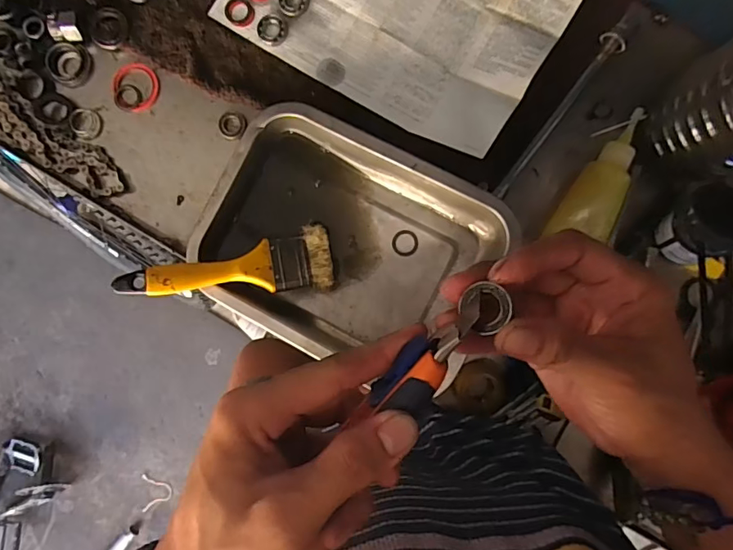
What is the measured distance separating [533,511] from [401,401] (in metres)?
0.160

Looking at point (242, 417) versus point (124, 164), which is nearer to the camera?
point (242, 417)

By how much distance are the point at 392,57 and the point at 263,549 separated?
41.7 centimetres

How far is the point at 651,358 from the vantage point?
0.801 feet

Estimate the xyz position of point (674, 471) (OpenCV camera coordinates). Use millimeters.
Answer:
(155, 99, 256)

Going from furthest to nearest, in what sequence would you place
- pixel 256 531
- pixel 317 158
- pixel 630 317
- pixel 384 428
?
pixel 317 158, pixel 630 317, pixel 384 428, pixel 256 531

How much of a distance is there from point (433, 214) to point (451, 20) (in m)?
0.183

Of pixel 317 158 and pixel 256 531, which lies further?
pixel 317 158

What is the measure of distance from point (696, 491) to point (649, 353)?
0.082 meters

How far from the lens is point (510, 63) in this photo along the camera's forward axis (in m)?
0.447

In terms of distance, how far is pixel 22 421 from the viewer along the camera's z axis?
1.372m

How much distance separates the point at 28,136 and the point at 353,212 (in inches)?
12.55

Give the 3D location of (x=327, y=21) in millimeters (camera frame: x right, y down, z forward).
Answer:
(-37, -239, 465)

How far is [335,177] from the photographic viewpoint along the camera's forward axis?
1.502ft

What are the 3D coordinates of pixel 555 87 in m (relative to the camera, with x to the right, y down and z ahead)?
(0.171, -0.170, 0.456)

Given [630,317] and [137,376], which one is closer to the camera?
[630,317]

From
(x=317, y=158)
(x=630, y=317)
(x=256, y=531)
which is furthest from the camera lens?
(x=317, y=158)

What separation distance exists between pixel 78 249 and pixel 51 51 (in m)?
1.032

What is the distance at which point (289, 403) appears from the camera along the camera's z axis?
225mm

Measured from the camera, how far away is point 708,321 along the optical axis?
18.97 inches

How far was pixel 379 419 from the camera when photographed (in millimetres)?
219

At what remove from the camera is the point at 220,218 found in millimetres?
444

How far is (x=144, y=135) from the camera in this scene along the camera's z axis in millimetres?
471
